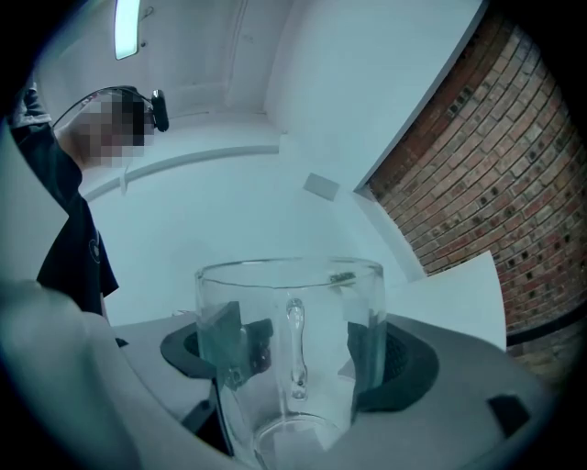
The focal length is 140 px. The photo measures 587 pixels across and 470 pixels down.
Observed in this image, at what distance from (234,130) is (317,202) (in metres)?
0.953

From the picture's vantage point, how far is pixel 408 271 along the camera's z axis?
0.631 metres

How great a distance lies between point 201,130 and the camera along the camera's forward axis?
857 millimetres

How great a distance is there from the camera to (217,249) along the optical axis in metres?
0.559

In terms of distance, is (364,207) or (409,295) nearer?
(409,295)

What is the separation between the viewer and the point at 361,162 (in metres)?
0.706

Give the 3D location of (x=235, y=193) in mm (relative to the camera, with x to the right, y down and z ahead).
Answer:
(-332, -241, 733)

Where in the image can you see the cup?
(292, 367)

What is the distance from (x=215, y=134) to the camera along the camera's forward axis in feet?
2.858

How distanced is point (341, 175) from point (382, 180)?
26.3 centimetres

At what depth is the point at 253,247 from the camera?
61.6 centimetres

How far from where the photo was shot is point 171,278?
43.5 cm

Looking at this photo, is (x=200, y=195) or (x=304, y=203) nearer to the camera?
(x=200, y=195)

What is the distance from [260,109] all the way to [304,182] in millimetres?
1353

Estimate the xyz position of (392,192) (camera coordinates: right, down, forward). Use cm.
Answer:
(60.3, -26.6, 72.5)

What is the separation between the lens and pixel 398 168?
644 millimetres

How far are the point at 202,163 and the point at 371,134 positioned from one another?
1052mm
